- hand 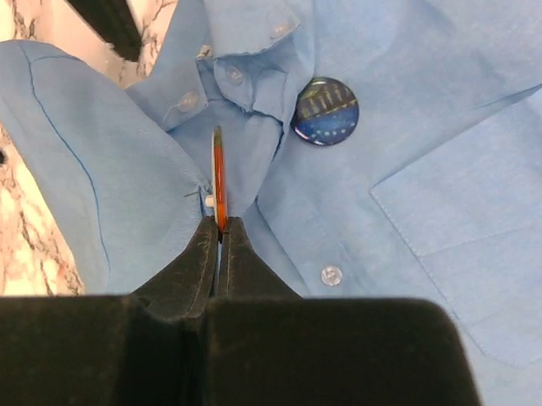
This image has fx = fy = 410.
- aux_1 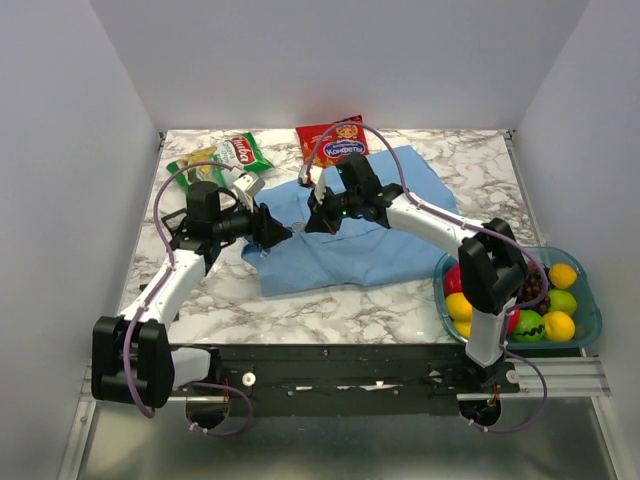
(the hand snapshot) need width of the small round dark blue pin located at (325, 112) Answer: 4 cm
